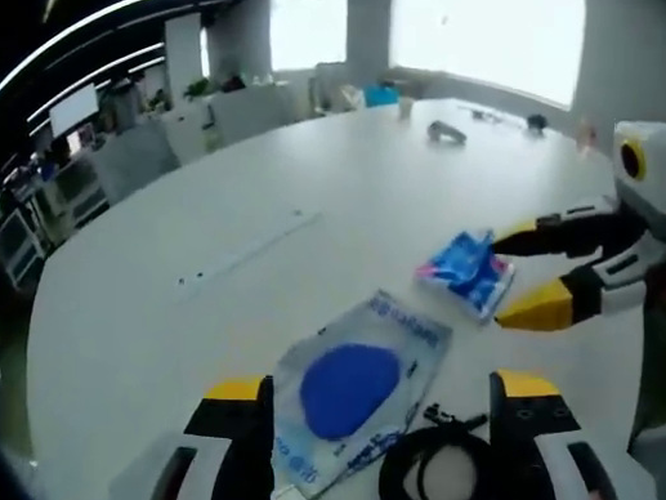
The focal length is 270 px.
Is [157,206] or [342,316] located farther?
[157,206]

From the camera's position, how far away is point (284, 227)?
0.45 m

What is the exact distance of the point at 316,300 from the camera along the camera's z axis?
33.0 cm

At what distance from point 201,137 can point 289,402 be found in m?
2.93

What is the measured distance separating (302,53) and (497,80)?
2.52 meters

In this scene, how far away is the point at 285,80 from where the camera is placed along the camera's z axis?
320.3 cm

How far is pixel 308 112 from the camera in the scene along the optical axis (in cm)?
296.9

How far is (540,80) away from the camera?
1307 mm

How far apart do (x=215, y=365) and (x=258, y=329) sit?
6.8 cm

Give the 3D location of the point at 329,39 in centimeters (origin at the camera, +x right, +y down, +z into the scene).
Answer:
(-15.3, -248.0, 253.0)

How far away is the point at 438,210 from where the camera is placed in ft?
1.51

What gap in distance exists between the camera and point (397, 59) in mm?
2153

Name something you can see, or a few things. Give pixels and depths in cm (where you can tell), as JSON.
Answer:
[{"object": "big white table", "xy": [322, 191], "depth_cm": 54.0}, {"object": "coiled black cable", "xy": [438, 480]}, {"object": "small blue packet", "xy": [466, 269], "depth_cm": 32.2}]

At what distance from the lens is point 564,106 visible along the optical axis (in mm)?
1255

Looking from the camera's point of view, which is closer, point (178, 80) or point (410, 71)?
point (410, 71)

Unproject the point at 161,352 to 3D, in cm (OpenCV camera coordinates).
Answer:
(-22.5, 12.4, 28.2)

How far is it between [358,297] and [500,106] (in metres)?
2.21

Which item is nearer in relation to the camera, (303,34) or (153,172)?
(153,172)
